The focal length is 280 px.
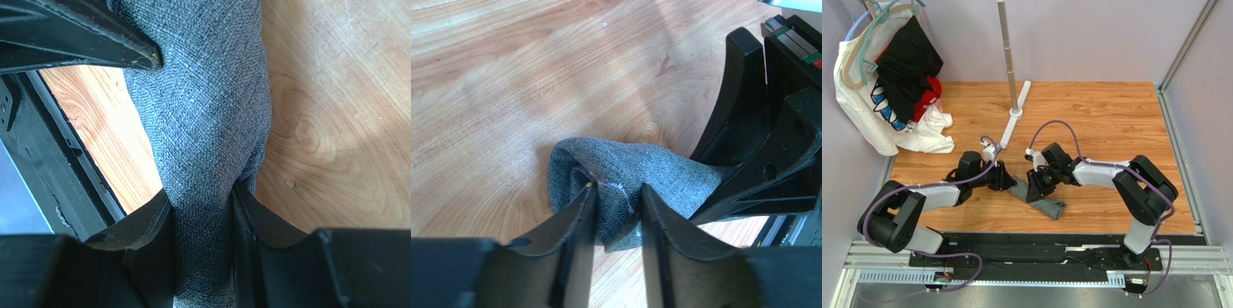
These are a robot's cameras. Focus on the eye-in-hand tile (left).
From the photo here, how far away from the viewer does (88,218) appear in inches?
10.87

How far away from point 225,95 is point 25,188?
36.4 cm

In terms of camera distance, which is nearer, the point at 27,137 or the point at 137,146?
the point at 137,146

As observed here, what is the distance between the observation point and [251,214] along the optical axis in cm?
9.3

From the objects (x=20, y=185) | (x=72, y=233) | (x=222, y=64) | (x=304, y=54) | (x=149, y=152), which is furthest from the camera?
(x=20, y=185)

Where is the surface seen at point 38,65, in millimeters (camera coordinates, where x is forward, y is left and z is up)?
(102, 62, 33)

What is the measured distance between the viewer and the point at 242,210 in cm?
9.9

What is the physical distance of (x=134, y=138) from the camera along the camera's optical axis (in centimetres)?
19.7

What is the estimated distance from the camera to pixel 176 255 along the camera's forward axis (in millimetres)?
111

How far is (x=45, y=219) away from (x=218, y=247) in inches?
12.34

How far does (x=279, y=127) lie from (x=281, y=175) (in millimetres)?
24

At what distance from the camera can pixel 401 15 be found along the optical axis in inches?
3.60

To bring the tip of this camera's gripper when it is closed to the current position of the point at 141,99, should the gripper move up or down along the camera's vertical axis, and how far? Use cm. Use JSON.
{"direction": "up", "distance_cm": 3.7}

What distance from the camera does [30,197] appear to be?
358mm

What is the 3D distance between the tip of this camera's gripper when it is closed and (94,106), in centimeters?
12.1

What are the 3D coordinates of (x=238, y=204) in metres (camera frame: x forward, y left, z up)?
(0.106, -0.013, -0.019)

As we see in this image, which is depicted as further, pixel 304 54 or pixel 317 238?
pixel 304 54

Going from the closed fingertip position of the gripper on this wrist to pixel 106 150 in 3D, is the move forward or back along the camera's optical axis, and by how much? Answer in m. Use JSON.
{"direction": "forward", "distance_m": 0.073}

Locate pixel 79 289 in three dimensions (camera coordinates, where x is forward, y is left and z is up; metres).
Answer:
(0.045, 0.021, -0.023)

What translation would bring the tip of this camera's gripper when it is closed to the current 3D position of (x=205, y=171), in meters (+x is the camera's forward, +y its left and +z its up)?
(-0.048, -0.001, 0.010)

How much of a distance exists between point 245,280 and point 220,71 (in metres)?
0.07

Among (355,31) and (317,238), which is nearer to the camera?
(317,238)

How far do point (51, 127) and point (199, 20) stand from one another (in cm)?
24.3

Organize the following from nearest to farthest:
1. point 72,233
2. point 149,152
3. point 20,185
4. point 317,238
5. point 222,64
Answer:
1. point 317,238
2. point 222,64
3. point 149,152
4. point 72,233
5. point 20,185

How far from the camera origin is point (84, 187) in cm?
26.6

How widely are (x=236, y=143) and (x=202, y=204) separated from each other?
0.086 feet

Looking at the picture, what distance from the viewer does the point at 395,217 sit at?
4.35 inches
